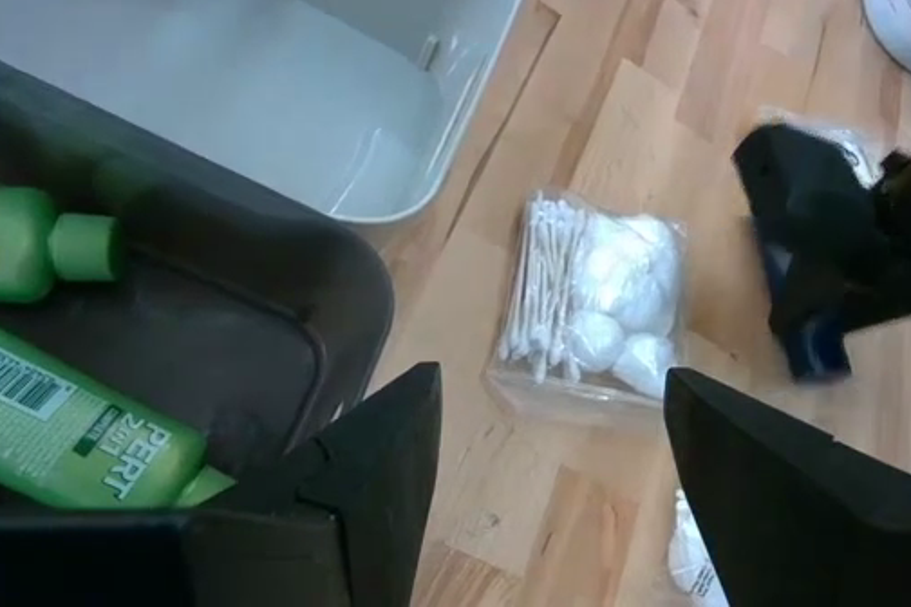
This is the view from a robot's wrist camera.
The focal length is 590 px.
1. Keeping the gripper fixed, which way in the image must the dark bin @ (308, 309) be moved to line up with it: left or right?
Right.
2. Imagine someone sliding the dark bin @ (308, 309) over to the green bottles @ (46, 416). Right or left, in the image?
Left.
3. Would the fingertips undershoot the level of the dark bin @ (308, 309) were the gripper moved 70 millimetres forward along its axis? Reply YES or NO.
YES.
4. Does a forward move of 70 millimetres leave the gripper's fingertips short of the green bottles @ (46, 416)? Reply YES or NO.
NO.
